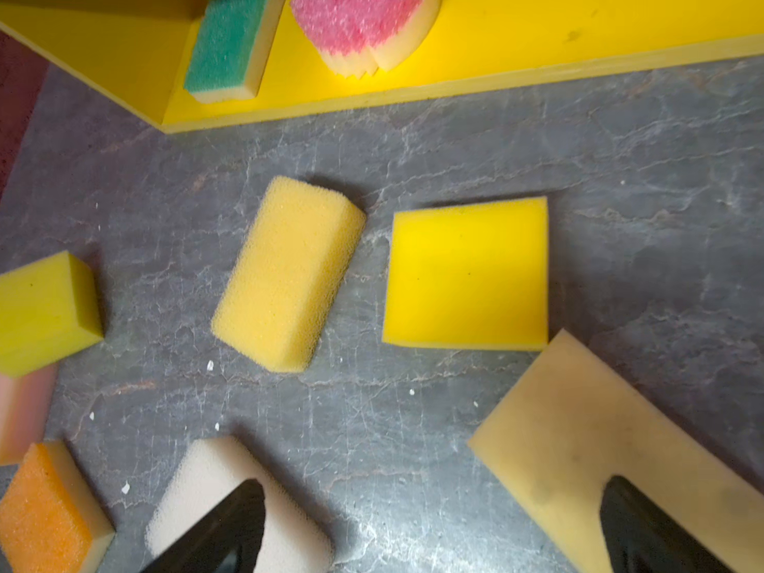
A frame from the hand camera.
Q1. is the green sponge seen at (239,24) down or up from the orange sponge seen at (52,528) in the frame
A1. up

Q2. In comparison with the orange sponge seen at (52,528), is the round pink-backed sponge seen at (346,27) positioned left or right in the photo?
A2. right

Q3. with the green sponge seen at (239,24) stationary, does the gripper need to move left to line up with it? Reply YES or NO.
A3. YES.

